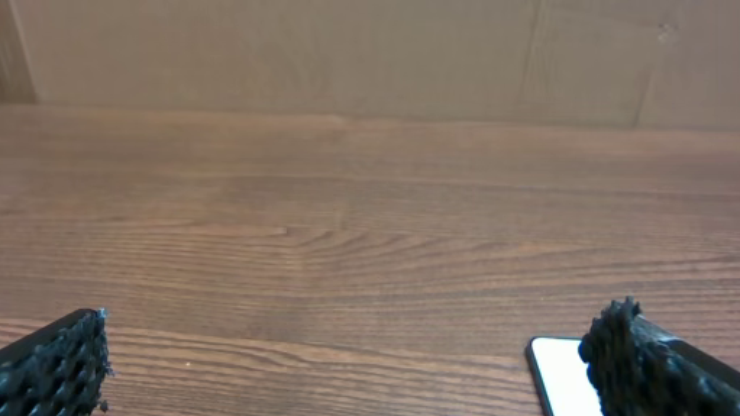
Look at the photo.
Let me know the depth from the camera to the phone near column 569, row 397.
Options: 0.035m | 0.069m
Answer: 0.069m
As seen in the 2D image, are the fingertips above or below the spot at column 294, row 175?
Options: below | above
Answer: below
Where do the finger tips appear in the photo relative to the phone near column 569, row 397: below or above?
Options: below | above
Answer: above
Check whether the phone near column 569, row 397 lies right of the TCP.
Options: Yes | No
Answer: Yes
